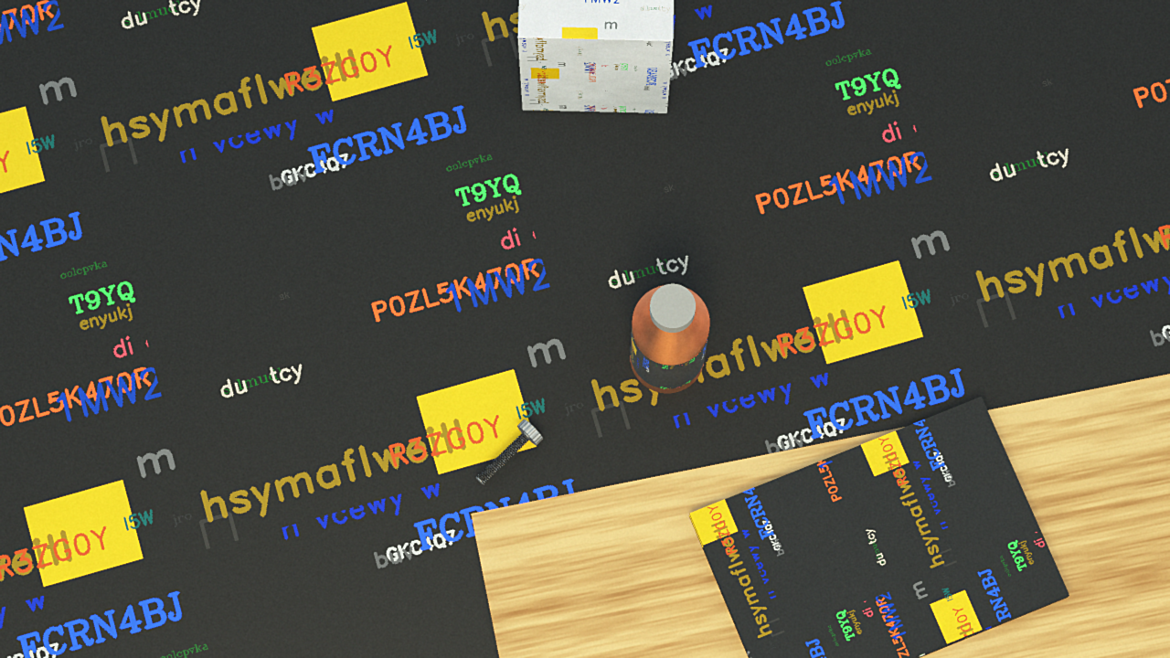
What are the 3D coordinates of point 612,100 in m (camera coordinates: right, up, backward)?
(0.020, 0.162, -2.239)

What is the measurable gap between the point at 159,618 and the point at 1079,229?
27.57 inches

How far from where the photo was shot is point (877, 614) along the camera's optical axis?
2.171m

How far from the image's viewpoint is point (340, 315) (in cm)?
223.2

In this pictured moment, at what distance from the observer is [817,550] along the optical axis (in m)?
2.182

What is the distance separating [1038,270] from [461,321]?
41.0 centimetres

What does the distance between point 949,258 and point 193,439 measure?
21.52 inches

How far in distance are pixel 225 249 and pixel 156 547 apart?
0.217 metres

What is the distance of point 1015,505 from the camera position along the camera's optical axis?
2189 millimetres

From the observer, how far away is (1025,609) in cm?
217.2

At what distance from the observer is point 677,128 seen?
226.4 centimetres

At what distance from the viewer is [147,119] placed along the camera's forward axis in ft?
7.435

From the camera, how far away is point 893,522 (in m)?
2.186

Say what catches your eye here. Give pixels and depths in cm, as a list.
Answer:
- bottle [669,338]: 209.9 cm
- box [595,55]: 214.3 cm

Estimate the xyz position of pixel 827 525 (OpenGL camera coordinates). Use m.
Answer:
(0.167, -0.136, -2.186)
